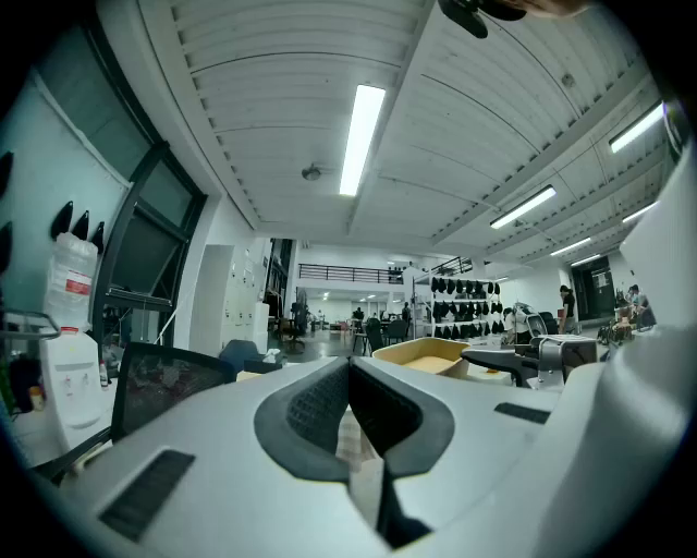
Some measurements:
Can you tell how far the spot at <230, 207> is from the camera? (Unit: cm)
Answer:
236.8 cm
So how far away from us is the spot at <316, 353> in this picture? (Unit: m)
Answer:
4.167 m
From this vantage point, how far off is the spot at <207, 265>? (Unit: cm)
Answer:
184.6 cm
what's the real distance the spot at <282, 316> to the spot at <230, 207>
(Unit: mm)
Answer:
3802 mm
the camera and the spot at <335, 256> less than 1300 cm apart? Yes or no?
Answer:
yes
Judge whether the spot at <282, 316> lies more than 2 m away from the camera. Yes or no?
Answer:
yes
